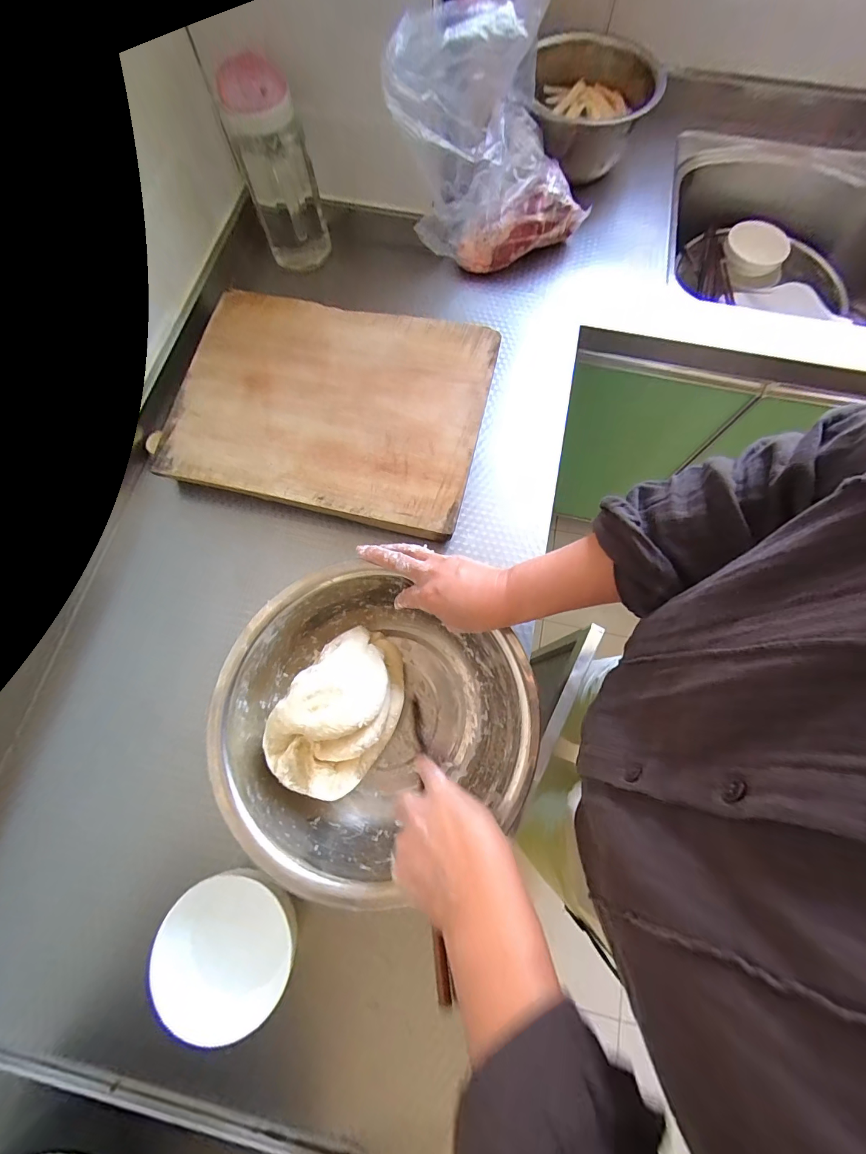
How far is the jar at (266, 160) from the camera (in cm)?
54.5
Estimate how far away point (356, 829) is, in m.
0.35
